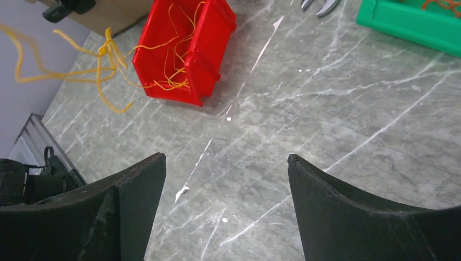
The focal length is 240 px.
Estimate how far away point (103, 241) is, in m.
0.08
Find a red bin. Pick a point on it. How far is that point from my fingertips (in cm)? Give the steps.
Where the fingertips would meet: at (225, 159), depth ≈ 14.9 cm
Red bin: at (168, 25), depth ≈ 40.2 cm
Ahead = object depth - fingertip depth = 40.2 - 14.9 = 25.3 cm
Right of the fingertips ≈ -10.7 cm
Down from the fingertips ≈ -19.6 cm
Straight-line distance = sqrt(ahead^2 + right^2 + down^2) = sqrt(25.3^2 + (-10.7)^2 + (-19.6)^2) = 33.7 cm
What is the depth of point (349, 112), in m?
0.28
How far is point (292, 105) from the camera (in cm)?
31.5
